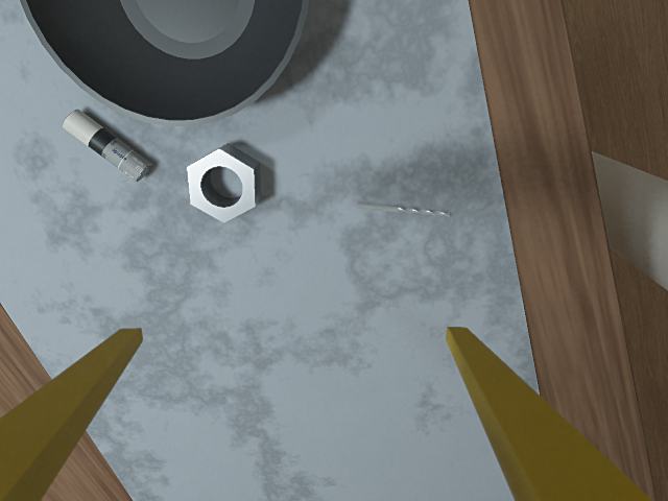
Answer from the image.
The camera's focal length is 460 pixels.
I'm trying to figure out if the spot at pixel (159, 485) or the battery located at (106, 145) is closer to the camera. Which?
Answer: The battery located at (106, 145)
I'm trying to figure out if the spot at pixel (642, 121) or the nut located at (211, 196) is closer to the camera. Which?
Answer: The nut located at (211, 196)
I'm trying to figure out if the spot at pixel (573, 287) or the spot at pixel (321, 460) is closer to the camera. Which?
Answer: The spot at pixel (573, 287)
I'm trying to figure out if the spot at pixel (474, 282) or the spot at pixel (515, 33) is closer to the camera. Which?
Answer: The spot at pixel (515, 33)
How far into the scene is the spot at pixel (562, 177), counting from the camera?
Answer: 28.4 centimetres
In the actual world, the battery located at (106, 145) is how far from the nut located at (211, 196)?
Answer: 6.5 centimetres
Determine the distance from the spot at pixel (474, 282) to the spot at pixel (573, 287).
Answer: 6.8 centimetres
